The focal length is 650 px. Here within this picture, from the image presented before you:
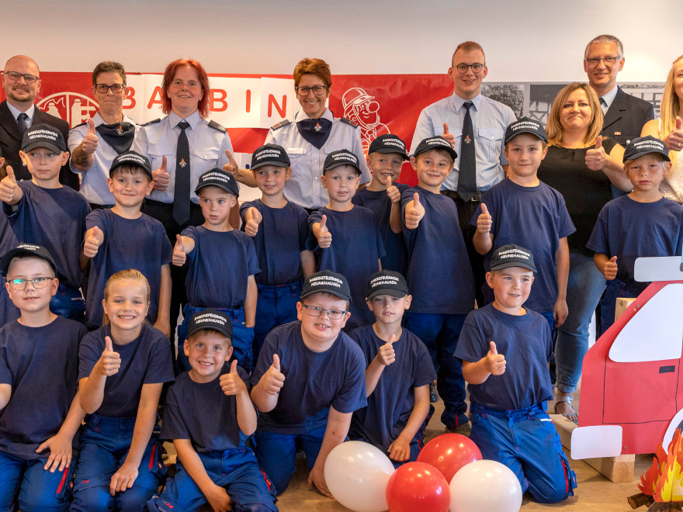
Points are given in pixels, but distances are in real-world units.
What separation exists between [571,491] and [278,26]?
4277mm

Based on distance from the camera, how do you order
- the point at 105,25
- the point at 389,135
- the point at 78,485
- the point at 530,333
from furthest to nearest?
the point at 105,25 > the point at 389,135 > the point at 530,333 > the point at 78,485

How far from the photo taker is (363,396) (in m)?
3.06

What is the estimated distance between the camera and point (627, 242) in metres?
3.68

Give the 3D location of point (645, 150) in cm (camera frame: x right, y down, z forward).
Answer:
(166, -58, 365)

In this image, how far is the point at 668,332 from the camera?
323 cm

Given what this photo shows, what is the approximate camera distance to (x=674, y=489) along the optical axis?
268cm

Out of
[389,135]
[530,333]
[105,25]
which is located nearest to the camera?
[530,333]

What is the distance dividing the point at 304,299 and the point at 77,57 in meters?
3.72

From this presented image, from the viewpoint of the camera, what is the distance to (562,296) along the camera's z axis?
147 inches

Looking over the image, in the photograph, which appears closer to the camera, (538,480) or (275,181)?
(538,480)

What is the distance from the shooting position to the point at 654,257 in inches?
124

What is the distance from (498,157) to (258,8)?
2.60 m

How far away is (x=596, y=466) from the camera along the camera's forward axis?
3438 millimetres

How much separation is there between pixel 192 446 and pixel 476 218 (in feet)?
6.35

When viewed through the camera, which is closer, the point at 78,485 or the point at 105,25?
the point at 78,485

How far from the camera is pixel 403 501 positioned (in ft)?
8.67

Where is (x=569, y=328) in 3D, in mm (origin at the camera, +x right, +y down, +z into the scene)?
(1380, 441, 4009)

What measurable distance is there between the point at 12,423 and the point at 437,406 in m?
2.70

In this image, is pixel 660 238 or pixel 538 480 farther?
pixel 660 238

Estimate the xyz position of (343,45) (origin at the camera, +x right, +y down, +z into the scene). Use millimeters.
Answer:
(14, -1826, 5611)

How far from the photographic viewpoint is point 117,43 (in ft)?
17.9

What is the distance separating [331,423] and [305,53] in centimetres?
365
